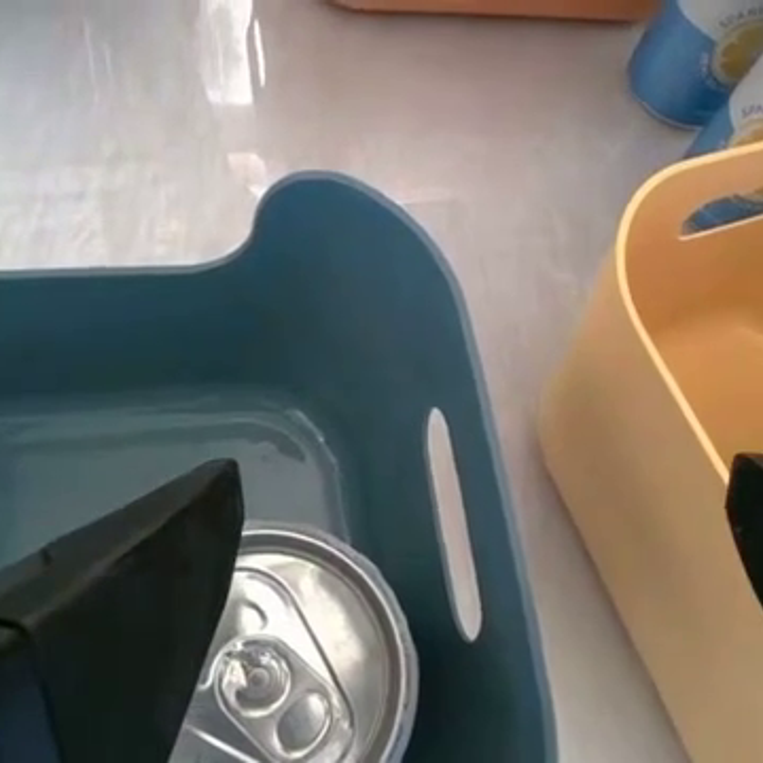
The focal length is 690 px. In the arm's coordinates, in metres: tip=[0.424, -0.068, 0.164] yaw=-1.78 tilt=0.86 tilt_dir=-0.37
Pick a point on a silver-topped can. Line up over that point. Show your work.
Silver-topped can: at (289, 634)
Where the gripper would land: (372, 636)
Offset right in the picture ≈ -0.030 m
Offset up in the picture ≈ -0.018 m
Picture right, in the arm's axes = (cos(yaw), sin(yaw)) = (cos(-1.78), sin(-1.78)) = (-0.208, -0.978)
Picture up, in the arm's axes = (-sin(yaw), cos(yaw)) = (0.978, -0.208)
Move = offset right × picture right + offset up × picture up = -0.030 × (-0.208, -0.978) + (-0.018) × (0.978, -0.208) = (-0.011, 0.033) m
New position = tip + move = (0.424, -0.068) + (-0.011, 0.033) = (0.413, -0.035) m
Distance to move = √((-0.011)² + 0.033²) = 0.035 m
Lined up to begin with (within 0.02 m)? 0.035 ≥ 0.02, so no
